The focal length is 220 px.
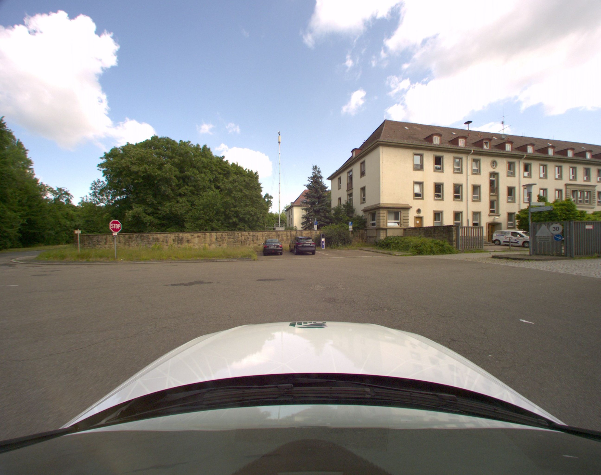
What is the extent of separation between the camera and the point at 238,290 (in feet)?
20.3

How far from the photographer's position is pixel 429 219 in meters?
27.7

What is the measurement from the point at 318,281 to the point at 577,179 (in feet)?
161

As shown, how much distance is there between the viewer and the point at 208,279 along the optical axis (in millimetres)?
7788

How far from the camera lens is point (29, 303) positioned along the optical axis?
5126mm

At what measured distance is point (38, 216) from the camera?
164 feet

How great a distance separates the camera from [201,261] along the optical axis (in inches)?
602

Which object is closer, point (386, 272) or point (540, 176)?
point (386, 272)

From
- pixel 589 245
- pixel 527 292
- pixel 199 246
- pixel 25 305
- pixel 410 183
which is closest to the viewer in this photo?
pixel 25 305

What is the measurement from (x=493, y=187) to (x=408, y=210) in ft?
50.9

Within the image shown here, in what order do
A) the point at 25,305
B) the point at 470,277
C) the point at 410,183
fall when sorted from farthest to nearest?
the point at 410,183 → the point at 470,277 → the point at 25,305

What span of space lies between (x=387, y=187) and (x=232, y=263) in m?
20.4

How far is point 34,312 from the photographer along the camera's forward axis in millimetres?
4422

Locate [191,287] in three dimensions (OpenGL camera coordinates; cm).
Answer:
(-332, -148, -661)

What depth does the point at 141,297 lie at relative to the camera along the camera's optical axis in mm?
5492

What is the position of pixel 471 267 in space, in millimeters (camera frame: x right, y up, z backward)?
(7477, -1382, -10072)

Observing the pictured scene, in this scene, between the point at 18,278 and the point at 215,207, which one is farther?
the point at 215,207

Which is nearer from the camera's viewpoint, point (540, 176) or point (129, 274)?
point (129, 274)

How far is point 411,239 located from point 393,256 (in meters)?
5.72

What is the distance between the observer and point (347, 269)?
9735mm

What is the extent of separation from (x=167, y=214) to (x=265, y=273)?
119 feet

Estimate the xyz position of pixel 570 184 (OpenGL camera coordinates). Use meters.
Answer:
(38.93, 7.37, -32.88)

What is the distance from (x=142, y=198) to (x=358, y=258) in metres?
36.9
